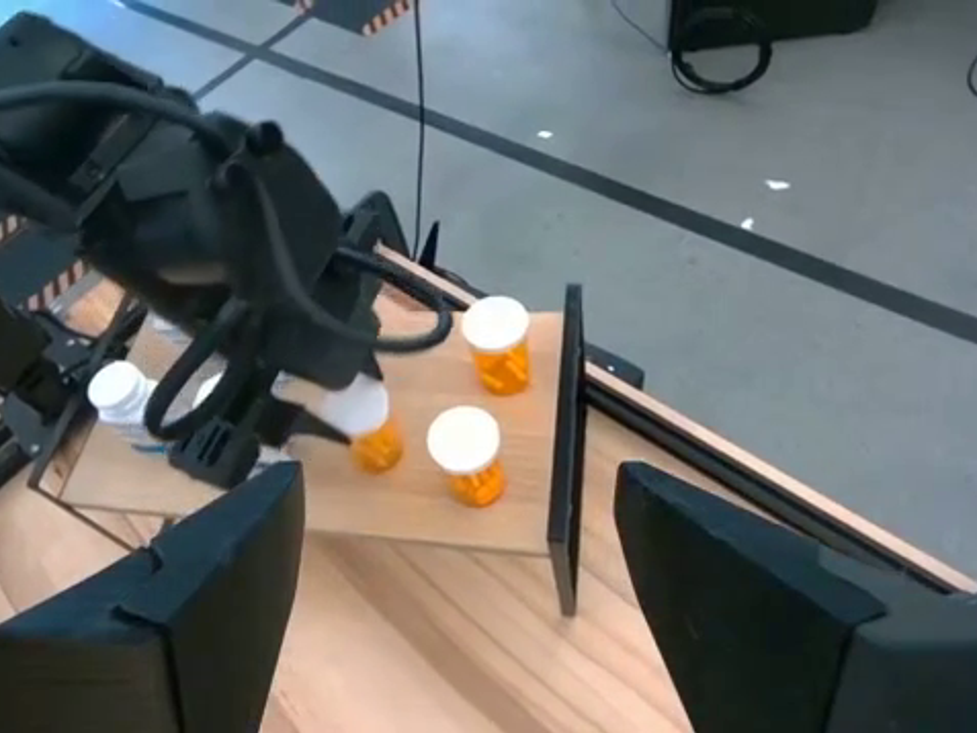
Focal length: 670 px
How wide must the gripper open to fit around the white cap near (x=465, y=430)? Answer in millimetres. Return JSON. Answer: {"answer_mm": 43}
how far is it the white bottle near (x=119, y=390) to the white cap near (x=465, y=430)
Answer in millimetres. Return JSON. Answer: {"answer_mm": 252}
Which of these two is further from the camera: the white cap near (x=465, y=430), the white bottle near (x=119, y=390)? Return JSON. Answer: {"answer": "white bottle"}
